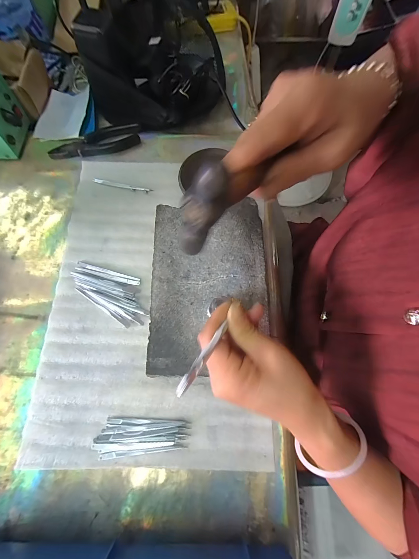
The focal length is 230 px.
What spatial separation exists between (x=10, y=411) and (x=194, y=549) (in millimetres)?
283

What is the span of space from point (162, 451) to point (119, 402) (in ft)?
0.271

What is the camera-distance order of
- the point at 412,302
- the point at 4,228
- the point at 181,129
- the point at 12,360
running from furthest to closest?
the point at 181,129 > the point at 4,228 > the point at 12,360 > the point at 412,302

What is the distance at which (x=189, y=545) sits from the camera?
0.267 metres

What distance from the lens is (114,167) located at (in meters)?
0.414

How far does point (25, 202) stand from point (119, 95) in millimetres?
252

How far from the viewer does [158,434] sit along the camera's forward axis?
0.982 ft

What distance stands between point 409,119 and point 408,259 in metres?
0.125

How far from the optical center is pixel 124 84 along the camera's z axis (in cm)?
40.1

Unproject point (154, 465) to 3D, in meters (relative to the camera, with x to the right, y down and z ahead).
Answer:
(-0.070, 0.236, 0.296)

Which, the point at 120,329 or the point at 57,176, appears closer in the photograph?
the point at 120,329

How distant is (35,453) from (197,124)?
583 mm

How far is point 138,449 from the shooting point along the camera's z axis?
294 mm

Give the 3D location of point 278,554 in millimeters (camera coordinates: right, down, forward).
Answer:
(74, 293, 247)

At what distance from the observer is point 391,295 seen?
20.4cm

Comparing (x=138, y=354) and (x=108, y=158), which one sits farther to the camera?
(x=108, y=158)

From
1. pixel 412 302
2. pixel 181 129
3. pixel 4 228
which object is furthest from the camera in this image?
pixel 181 129

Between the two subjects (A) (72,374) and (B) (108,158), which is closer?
(A) (72,374)

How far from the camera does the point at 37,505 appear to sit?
28.1cm

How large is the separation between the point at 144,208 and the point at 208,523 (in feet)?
1.461

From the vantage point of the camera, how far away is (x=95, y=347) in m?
0.331

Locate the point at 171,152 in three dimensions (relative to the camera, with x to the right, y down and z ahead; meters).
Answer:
(-0.071, -0.234, 0.429)

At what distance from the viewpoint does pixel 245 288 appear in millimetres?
303
